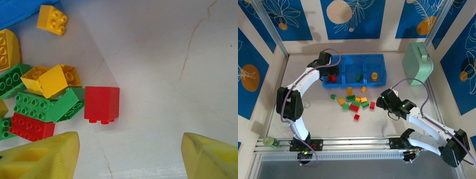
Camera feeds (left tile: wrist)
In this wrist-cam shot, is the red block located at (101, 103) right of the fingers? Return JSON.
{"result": false}

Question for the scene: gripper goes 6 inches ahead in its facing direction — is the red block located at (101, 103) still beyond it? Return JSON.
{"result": false}

